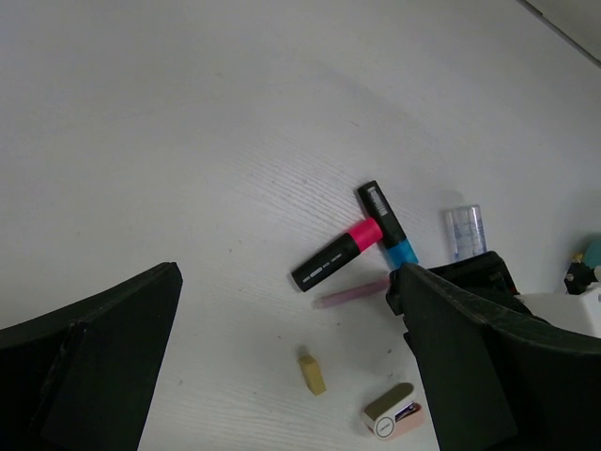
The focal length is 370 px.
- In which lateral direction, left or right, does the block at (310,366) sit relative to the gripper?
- right
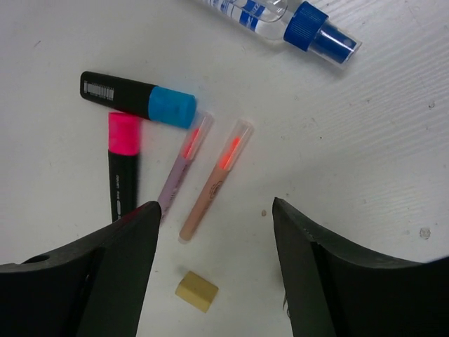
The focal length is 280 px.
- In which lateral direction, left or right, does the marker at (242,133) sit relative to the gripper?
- right
